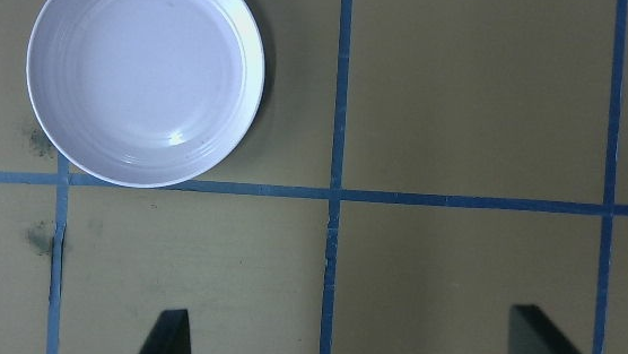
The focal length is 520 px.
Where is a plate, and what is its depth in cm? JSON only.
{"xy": [145, 67], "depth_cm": 45.5}
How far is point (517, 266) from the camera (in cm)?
45.7
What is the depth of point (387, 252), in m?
0.46
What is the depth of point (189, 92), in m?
0.46
